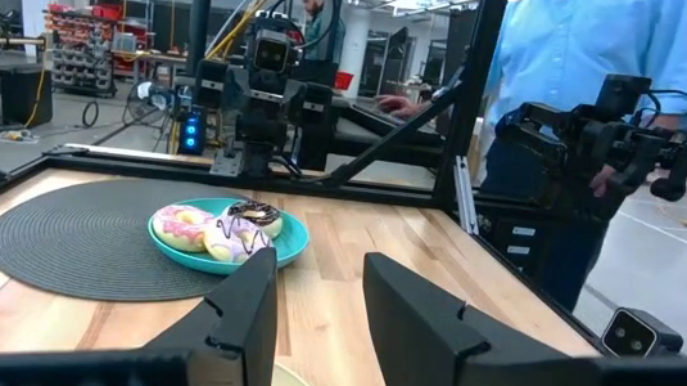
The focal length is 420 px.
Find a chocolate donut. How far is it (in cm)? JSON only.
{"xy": [254, 211], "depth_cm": 49.1}
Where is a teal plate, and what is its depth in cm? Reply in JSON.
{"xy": [292, 241], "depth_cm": 48.1}
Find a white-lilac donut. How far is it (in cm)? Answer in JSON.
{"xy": [180, 221], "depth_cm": 45.8}
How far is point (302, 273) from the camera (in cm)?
45.1
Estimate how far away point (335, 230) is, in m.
0.566
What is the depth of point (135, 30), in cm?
427.9
